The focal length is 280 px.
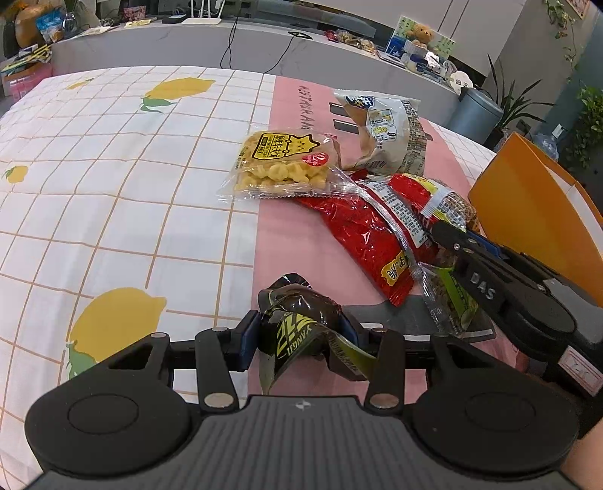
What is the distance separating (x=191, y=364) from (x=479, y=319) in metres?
0.230

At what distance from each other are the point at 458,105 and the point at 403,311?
1591 mm

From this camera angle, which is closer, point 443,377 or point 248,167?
point 443,377

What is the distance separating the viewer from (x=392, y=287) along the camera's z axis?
19.4 cm

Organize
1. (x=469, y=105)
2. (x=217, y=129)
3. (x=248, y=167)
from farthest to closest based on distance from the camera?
(x=469, y=105)
(x=217, y=129)
(x=248, y=167)

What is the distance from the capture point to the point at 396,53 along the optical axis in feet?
4.150

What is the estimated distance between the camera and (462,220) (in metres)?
0.193

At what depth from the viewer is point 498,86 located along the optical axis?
1316mm

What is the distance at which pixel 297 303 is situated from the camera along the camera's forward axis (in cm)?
13.7

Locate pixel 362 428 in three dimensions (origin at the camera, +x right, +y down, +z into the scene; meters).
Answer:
(0.013, 0.038, 0.052)

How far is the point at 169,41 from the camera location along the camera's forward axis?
38.80 inches

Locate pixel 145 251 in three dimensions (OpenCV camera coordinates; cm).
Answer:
(-10.8, 0.0, 17.2)

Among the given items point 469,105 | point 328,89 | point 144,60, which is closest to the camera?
point 328,89

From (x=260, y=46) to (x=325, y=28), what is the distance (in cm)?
46.4

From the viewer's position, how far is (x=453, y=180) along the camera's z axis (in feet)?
1.102

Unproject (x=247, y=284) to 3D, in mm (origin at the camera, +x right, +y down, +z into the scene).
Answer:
(-36, 21, 179)

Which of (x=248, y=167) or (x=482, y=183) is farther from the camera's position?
(x=482, y=183)

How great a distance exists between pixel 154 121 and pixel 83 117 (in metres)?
0.112

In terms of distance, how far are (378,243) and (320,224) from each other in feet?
0.160

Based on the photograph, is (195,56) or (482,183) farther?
(195,56)

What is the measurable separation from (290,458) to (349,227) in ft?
0.589

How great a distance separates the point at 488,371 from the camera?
0.062 m

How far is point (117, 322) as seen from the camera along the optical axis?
140 millimetres
